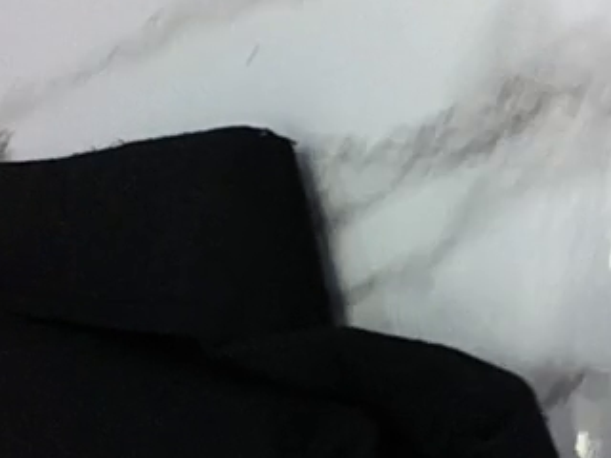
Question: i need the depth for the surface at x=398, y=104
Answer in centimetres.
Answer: 11.5cm

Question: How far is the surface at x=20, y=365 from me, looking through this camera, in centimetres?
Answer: 11.6cm

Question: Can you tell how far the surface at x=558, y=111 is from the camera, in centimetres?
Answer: 10.1cm

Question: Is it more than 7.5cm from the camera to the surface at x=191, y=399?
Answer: yes

